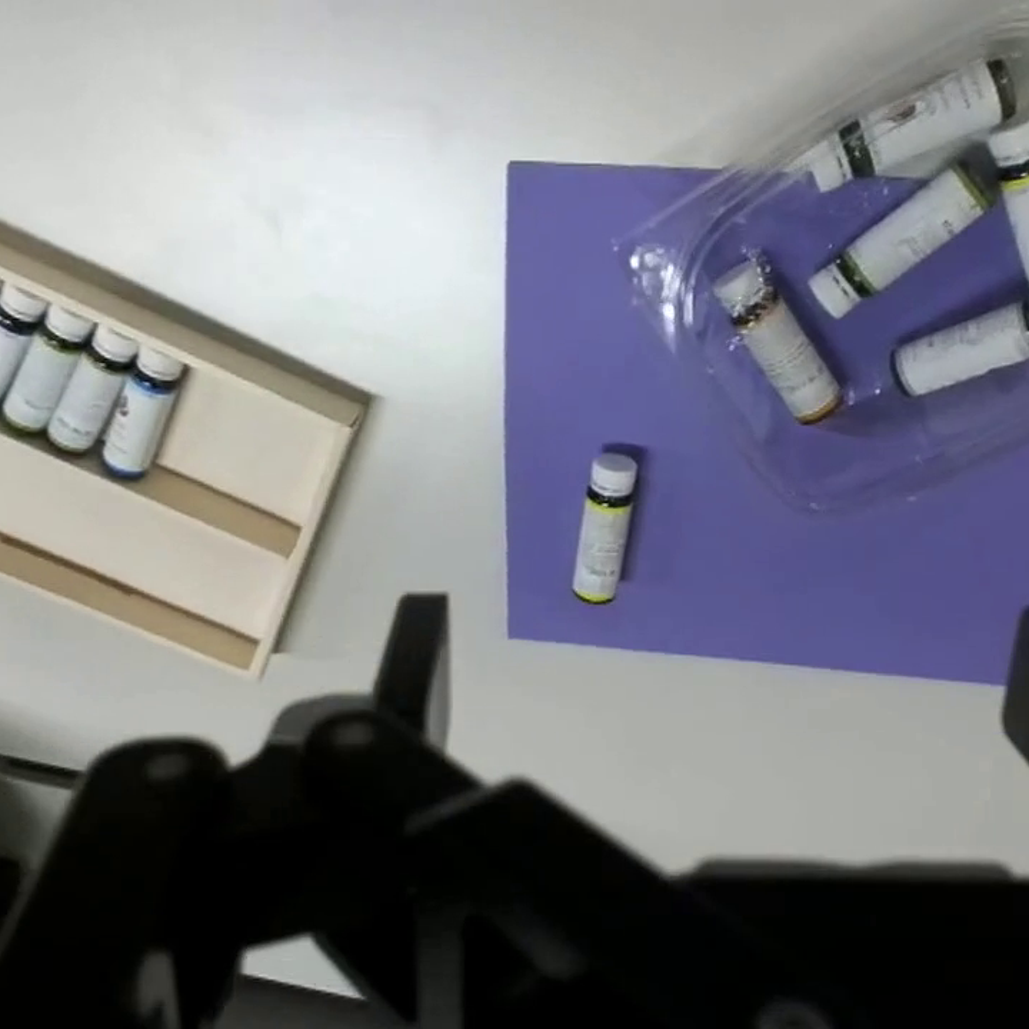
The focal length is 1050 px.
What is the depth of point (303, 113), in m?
0.47
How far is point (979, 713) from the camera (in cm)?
58.2
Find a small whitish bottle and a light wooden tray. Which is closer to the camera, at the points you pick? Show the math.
Small whitish bottle: pixel (602, 530), depth ≈ 52.3 cm
Light wooden tray: pixel (53, 502), depth ≈ 58.5 cm
Depths: 52.3 < 58.5
Closer: small whitish bottle
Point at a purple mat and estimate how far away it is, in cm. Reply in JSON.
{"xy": [833, 602], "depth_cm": 55.6}
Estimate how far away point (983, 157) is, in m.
0.43
